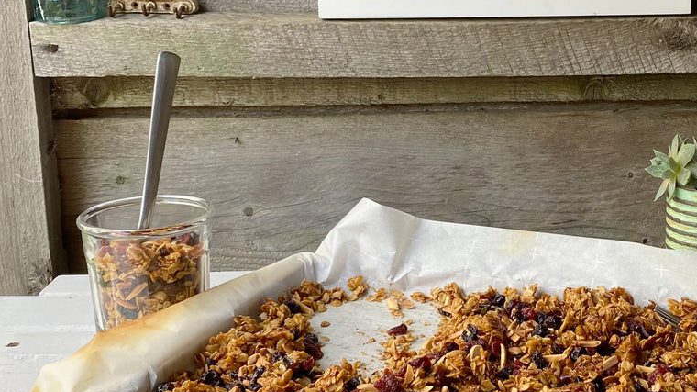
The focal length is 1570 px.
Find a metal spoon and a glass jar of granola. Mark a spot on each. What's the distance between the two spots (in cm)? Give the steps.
Metal spoon: pixel (159, 131), depth ≈ 114.8 cm
Glass jar of granola: pixel (144, 256), depth ≈ 111.4 cm
Difference in the image plane ≈ 9.0 cm
Depth difference = 114.8 - 111.4 = 3.4 cm
Total distance = √(difference in the image plane² + depth difference²) = √(9.0² + 3.4²) = 9.6 cm
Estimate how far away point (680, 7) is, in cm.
144.6
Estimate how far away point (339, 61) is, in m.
1.438
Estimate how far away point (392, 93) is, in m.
1.511
